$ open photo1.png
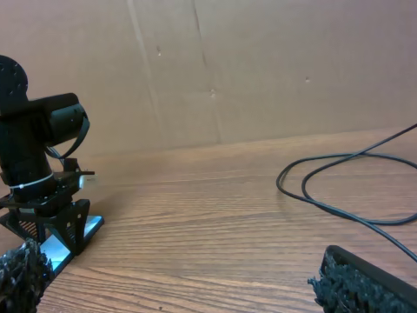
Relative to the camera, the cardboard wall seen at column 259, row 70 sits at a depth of 23 inches.
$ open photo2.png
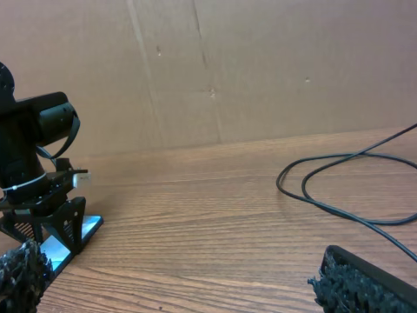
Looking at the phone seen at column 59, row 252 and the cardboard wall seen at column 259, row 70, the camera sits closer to the phone.
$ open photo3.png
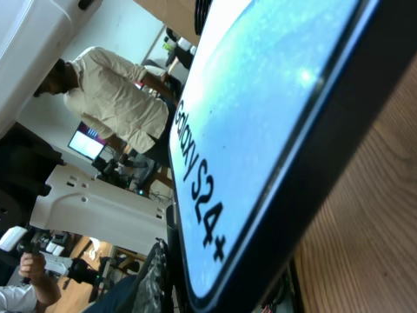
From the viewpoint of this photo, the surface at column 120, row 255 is 63 inches away.
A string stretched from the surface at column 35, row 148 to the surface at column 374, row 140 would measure 18 inches.
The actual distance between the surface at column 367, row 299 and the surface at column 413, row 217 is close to 4 inches.
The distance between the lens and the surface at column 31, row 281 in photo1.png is 3 inches.
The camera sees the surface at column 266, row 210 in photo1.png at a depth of 16 inches.
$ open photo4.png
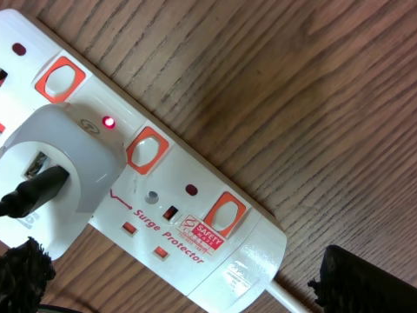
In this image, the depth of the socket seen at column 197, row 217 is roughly 6 inches.
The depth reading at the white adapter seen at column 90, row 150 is 4 inches.
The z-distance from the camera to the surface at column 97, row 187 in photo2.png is 23 inches.
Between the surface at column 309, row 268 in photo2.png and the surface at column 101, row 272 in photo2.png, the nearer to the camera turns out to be the surface at column 309, row 268 in photo2.png.
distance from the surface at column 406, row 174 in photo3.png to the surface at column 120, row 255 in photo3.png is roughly 61 inches
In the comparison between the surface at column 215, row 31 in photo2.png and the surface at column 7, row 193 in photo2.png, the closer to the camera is the surface at column 7, row 193 in photo2.png.
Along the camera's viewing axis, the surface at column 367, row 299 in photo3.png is 13 inches out.
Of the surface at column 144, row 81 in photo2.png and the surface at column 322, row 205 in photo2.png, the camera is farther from the surface at column 144, row 81 in photo2.png.
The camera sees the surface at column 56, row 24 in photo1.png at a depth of 24 inches.
